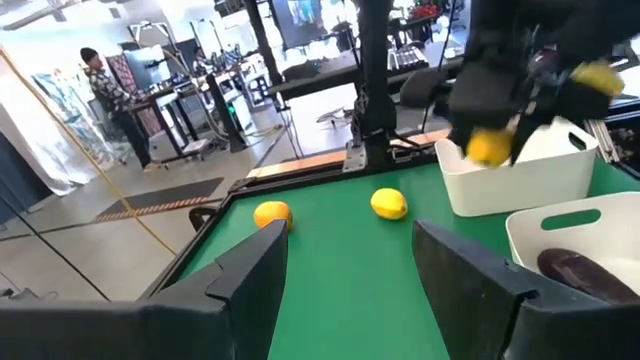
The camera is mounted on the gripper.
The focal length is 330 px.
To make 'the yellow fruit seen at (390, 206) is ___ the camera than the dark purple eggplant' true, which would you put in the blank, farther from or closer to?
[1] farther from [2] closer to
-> [1] farther from
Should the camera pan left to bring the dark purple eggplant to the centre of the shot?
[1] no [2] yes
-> [1] no
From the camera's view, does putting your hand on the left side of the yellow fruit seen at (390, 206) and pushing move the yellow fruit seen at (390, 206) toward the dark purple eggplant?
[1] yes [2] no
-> [1] yes
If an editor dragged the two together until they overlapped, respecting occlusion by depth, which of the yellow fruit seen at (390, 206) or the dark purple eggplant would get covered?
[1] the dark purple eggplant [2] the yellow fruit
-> [2] the yellow fruit
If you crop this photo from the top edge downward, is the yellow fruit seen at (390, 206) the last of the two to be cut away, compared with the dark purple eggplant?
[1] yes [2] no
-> [2] no
